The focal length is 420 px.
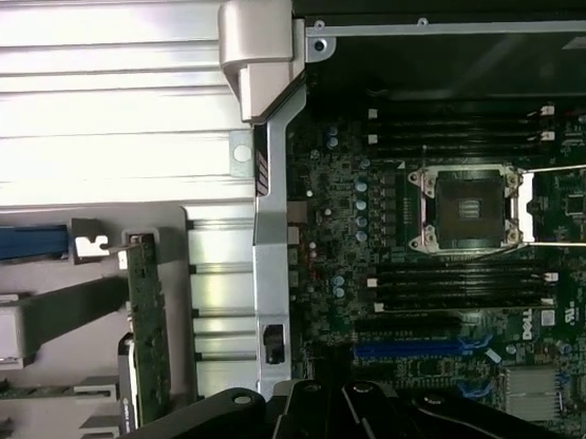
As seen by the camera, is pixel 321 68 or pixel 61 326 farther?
pixel 61 326

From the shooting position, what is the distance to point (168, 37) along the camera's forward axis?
37.3cm

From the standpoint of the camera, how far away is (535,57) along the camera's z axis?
24.7 centimetres

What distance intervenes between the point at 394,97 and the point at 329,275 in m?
0.156

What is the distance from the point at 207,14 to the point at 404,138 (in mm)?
204

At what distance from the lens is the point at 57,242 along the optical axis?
0.318 metres

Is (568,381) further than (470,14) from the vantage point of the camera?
Yes

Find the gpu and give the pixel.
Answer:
(149, 336)

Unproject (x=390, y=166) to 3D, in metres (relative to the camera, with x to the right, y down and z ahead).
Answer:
(0.081, -0.044, 0.346)

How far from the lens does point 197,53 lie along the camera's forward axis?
0.372 meters

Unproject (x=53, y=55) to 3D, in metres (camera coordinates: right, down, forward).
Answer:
(-0.213, -0.146, 0.378)

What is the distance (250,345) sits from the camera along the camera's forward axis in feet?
1.209

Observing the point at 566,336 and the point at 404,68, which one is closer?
the point at 404,68

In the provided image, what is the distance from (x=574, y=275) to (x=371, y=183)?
0.628 ft

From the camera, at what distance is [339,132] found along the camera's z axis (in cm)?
34.7

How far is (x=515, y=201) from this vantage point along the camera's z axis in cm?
33.6

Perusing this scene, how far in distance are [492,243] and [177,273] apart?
27.1cm

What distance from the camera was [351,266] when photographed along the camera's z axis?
1.139 feet
